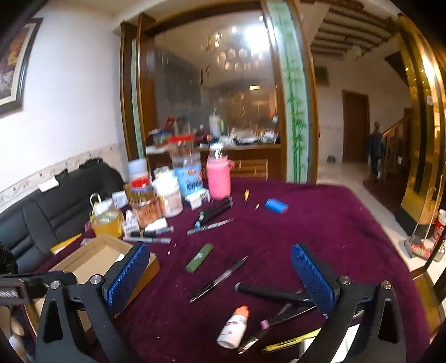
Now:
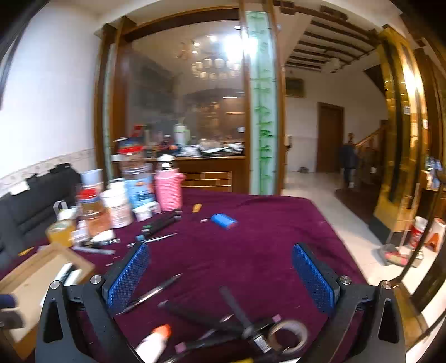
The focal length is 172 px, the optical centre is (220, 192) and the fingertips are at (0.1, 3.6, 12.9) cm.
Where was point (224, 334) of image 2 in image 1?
[299, 307]
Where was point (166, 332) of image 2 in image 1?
[246, 312]
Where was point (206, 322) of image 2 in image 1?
[283, 297]
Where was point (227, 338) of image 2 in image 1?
[301, 310]
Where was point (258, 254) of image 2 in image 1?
[314, 236]
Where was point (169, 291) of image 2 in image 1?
[240, 273]
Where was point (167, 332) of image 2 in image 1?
[247, 312]
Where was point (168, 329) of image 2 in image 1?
[247, 309]
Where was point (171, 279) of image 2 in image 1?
[239, 262]
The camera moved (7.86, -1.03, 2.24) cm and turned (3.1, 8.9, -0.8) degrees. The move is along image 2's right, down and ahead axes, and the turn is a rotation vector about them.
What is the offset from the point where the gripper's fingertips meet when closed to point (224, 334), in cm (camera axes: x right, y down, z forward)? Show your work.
In image 1: (299, 307)
Lens distortion: too large to triangulate
Depth ~ 16.5 cm
Right of the camera ~ 0.6 cm
Down from the camera ~ 18.4 cm
From the fingertips = (right, down, depth) - fingertips = (0.6, 18.4, 16.5) - (0.1, 3.6, 12.9) = (0.5, 14.8, 3.6) cm
Between the fingers? no
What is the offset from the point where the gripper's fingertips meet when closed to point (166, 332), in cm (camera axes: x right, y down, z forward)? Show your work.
In image 1: (246, 312)
Lens distortion: too large to triangulate
Depth ~ 16.5 cm
Right of the camera ~ -7.3 cm
Down from the camera ~ 18.9 cm
From the fingertips = (right, down, depth) - fingertips = (-7.3, 18.9, 16.5) - (0.1, 3.6, 12.9) = (-7.4, 15.3, 3.6) cm
Between the fingers? no
